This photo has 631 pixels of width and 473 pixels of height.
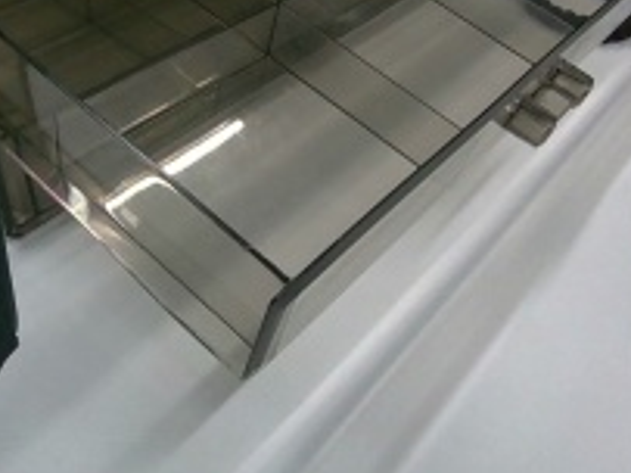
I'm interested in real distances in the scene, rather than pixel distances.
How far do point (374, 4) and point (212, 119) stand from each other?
0.314 ft

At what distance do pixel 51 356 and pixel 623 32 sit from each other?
266 mm

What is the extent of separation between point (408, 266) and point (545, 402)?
0.168 ft

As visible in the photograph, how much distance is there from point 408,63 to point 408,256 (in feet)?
0.326

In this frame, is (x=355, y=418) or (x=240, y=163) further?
(x=240, y=163)

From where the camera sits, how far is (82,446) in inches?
5.79

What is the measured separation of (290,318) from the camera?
0.415 feet

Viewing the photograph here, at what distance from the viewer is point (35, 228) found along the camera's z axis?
185mm

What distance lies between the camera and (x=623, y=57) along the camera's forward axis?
0.292 metres

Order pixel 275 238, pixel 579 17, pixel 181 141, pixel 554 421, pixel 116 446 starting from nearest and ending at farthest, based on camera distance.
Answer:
pixel 116 446, pixel 554 421, pixel 275 238, pixel 181 141, pixel 579 17

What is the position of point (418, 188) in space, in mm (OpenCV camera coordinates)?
(21, -10, 141)

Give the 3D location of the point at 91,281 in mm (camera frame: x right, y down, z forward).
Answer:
(-59, 12, 177)

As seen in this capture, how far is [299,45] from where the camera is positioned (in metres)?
0.242

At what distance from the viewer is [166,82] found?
0.637ft

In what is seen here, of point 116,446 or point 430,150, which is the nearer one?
point 116,446

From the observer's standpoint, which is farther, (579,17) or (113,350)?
(579,17)

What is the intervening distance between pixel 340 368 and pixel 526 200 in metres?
0.092

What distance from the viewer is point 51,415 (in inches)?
5.93

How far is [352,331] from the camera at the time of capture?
0.178 meters

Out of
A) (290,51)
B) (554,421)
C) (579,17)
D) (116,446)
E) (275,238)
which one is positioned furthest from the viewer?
(579,17)

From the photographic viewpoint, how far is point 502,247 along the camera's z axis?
206 millimetres

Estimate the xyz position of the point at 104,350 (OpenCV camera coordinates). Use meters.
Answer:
(-0.052, 0.028, 0.164)

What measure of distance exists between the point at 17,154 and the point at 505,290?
136 mm
